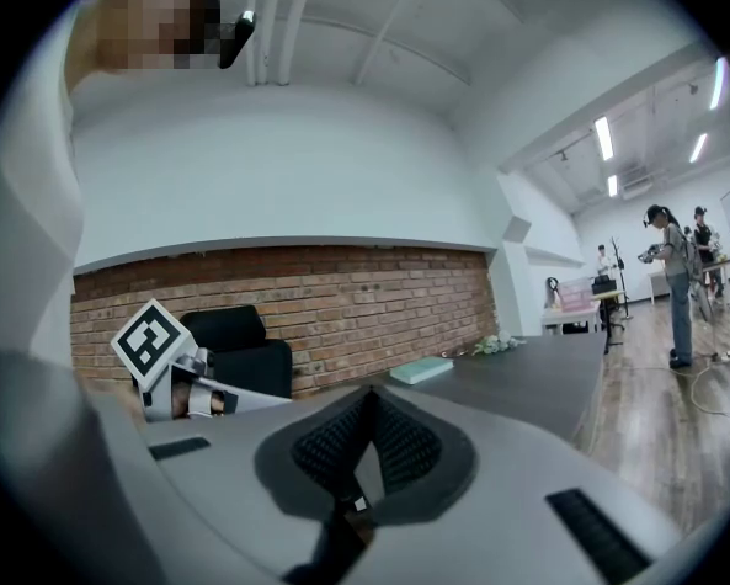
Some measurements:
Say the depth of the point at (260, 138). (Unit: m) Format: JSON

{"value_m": 0.791}

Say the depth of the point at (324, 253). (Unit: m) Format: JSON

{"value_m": 0.928}

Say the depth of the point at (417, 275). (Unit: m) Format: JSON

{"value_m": 1.106}

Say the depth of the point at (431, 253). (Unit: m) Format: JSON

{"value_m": 1.183}

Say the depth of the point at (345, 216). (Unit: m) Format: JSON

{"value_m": 0.864}

